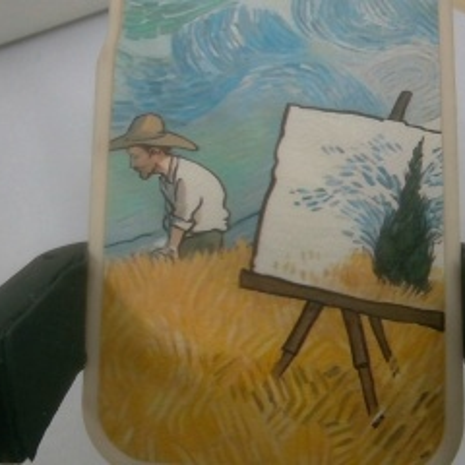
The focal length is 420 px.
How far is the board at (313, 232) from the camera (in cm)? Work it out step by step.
True span: about 6.9 cm
Endpoints: (92, 232), (458, 232)
Apparent span = 458 - 92 = 366 px
Distance from the camera = focal length * true span / apparent span = 420 * 6.9 / 366 = 7.9 cm
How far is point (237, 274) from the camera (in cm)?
7.6
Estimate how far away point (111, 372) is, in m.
0.08
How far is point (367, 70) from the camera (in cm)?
8.1
